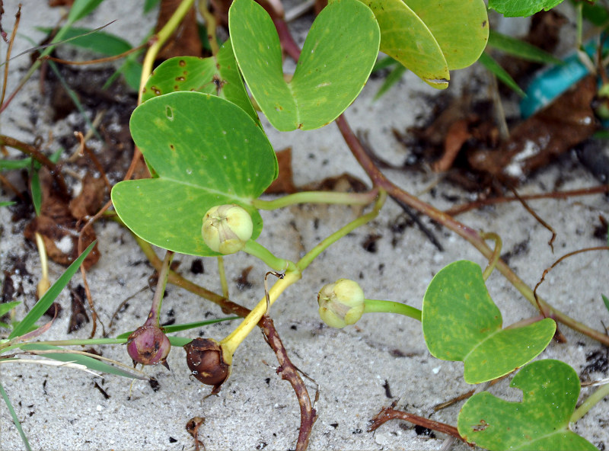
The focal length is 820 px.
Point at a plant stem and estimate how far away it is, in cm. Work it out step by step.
Pixel: (317, 199)
Opposite edges: (252, 203), (377, 193)
Apparent span = sqrt((377 - 252)^2 + (203 - 193)^2) = 125 px
Physical span ≈ 5.1 cm
Depth = focal length * physical span / apparent span = 820 * 5.1 / 125 = 33.5 cm
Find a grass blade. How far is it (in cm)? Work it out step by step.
Pixel: (80, 359)
Opposite edges: (20, 346), (147, 379)
Apparent span = sqrt((147 - 20)^2 + (379 - 346)^2) = 131 px
Physical span ≈ 4.8 cm
Depth = focal length * physical span / apparent span = 820 * 4.8 / 131 = 30.0 cm
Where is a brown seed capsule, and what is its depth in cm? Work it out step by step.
Pixel: (207, 362)
Opposite edges: (192, 340), (222, 383)
Apparent span = sqrt((222 - 192)^2 + (383 - 340)^2) = 52 px
Physical span ≈ 1.8 cm
Depth = focal length * physical span / apparent span = 820 * 1.8 / 52 = 28.4 cm
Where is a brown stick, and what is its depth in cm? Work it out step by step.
Pixel: (412, 420)
Opposite edges: (374, 415), (467, 442)
Apparent span = sqrt((467 - 374)^2 + (442 - 415)^2) = 97 px
Physical span ≈ 3.6 cm
Depth = focal length * physical span / apparent span = 820 * 3.6 / 97 = 30.4 cm
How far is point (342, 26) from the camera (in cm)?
29.7
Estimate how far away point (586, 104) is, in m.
0.40
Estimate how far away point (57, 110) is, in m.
0.41
